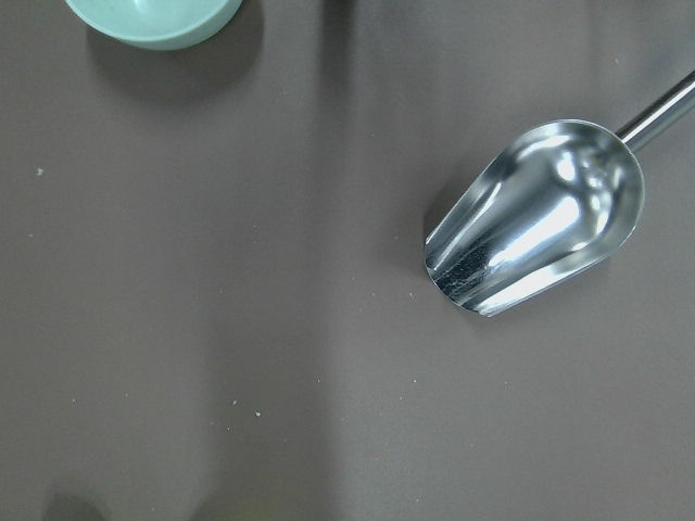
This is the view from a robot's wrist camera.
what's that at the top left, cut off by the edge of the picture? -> it's a rounded, pale mint green thing that looks like a bowl or cup.
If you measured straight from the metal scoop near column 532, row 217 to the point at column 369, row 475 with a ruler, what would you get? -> 21.5 cm
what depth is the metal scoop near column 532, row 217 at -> 33.6 cm
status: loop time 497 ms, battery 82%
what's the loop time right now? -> the loop time is 497 ms.
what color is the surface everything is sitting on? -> brownish grey
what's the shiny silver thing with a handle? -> a metal scoop
